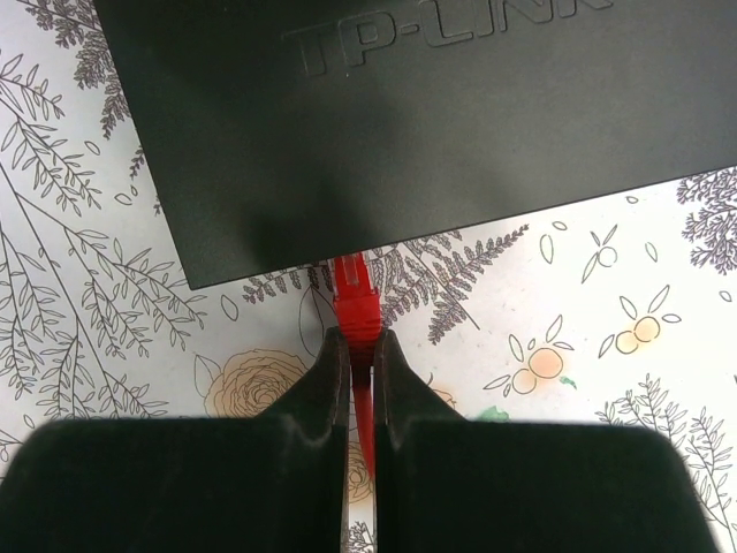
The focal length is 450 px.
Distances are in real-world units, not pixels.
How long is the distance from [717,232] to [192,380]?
0.183 metres

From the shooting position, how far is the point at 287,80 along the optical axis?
106mm

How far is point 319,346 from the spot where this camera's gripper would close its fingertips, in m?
0.016

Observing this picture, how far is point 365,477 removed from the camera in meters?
0.168

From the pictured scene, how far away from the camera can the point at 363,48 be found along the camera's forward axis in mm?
104

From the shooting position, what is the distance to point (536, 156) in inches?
4.40

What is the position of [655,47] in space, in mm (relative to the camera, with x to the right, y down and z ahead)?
(68, -55, 105)

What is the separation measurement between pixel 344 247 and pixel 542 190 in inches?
2.07

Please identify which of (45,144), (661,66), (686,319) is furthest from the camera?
(686,319)

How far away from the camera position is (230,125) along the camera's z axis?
0.108 meters

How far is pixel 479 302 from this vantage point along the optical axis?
0.496 feet

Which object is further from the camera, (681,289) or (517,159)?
(681,289)

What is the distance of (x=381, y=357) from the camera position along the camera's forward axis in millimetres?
115

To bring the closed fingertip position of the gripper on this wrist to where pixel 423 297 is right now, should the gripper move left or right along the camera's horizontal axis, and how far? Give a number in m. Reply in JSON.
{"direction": "right", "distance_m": 0.019}

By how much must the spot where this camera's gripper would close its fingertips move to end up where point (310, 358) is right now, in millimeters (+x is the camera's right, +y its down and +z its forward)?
(-19, 7, 5)

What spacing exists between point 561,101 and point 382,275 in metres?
0.071

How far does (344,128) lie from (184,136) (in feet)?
0.127

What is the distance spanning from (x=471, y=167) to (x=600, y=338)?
8.5cm

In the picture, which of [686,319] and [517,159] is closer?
[517,159]

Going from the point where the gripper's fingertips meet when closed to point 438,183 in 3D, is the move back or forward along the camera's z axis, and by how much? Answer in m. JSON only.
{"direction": "back", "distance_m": 0.037}

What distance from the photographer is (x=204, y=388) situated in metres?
0.156

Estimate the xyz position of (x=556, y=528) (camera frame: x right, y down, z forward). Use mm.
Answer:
(13, 16, 30)

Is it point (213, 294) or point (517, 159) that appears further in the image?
point (213, 294)

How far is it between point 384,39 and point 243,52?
33 millimetres

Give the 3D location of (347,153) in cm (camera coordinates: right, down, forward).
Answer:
(-0.5, -3.1, 11.0)

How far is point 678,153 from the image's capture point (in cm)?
11.3

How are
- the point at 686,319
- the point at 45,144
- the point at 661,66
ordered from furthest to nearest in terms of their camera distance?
the point at 686,319 > the point at 45,144 > the point at 661,66
